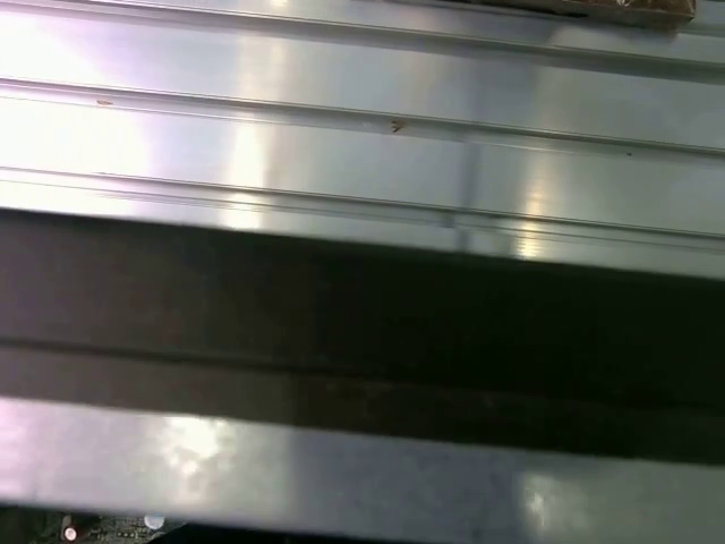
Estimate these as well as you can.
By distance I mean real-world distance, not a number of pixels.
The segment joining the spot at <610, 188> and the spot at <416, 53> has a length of 11.3 cm.
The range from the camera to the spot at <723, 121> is 21.1 cm.
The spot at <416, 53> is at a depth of 21.1 cm.
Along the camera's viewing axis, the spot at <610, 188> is 21.4 cm out.
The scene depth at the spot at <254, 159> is 20.9 cm.
